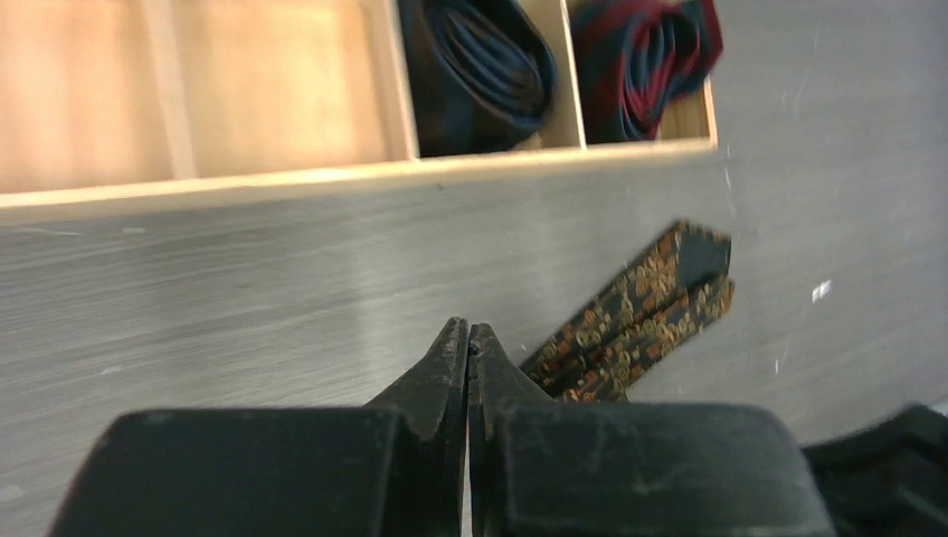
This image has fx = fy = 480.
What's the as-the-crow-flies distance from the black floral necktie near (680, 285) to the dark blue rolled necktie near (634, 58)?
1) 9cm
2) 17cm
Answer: 2
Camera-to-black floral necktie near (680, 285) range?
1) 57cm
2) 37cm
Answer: 2
